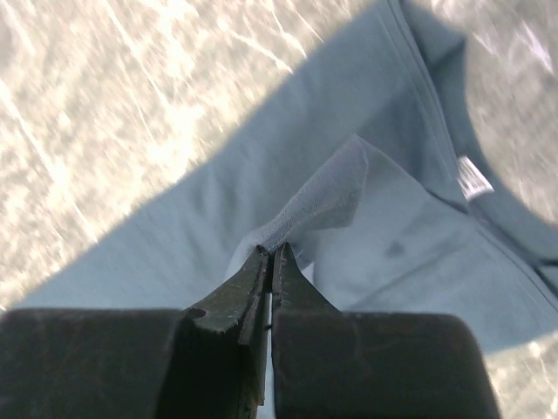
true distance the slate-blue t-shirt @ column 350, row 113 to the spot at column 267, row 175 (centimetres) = 6.9
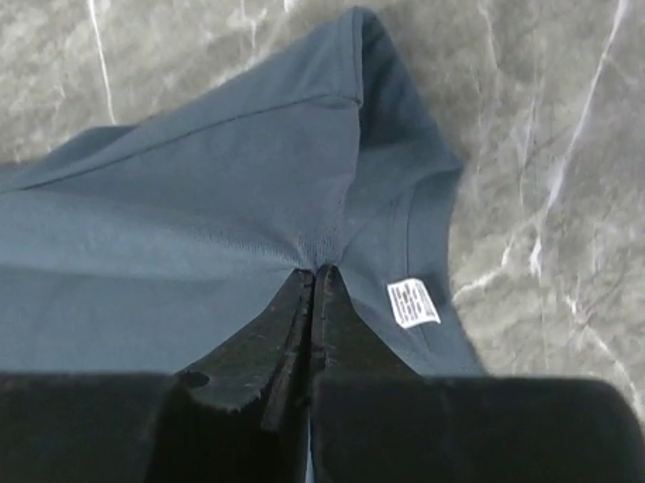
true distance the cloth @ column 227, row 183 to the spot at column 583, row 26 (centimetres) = 19.7
